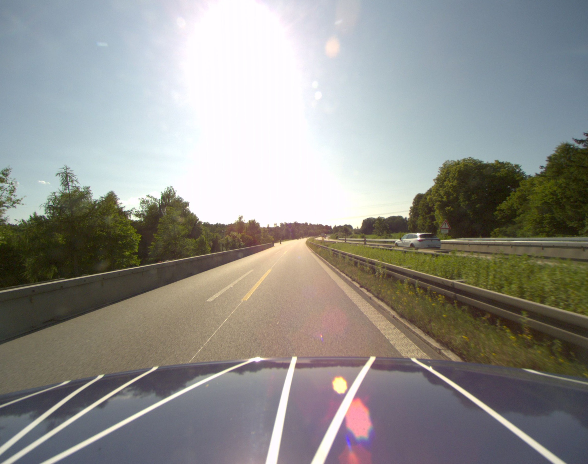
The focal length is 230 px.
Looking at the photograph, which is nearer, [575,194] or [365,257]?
[365,257]

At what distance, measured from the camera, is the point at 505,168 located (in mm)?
51972

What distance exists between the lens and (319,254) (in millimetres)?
19741

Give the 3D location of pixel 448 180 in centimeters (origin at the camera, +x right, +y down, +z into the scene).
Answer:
(3739, -1230, 5658)

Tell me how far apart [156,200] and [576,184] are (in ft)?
208

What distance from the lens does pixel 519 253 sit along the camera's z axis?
11650 millimetres

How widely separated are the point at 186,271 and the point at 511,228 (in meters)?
49.9

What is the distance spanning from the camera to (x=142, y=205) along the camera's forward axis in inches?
1837

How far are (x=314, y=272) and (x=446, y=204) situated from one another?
5913cm

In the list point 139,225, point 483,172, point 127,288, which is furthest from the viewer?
point 483,172

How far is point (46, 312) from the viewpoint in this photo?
4.36m

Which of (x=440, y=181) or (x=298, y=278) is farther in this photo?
(x=440, y=181)

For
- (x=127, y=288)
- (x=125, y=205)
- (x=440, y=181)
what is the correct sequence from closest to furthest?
(x=127, y=288), (x=125, y=205), (x=440, y=181)

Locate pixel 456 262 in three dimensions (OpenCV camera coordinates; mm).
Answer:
(3758, 726, 5315)

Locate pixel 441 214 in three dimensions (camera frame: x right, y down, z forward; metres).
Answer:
(36.67, -4.26, 57.93)

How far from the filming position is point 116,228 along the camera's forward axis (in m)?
13.0

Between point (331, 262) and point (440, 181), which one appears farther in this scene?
point (440, 181)

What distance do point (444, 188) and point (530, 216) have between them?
27.8m

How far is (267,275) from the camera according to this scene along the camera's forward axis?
10459mm

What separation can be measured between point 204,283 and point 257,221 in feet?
172

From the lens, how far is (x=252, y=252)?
79.5ft

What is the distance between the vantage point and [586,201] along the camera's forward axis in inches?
991

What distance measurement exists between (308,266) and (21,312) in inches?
423
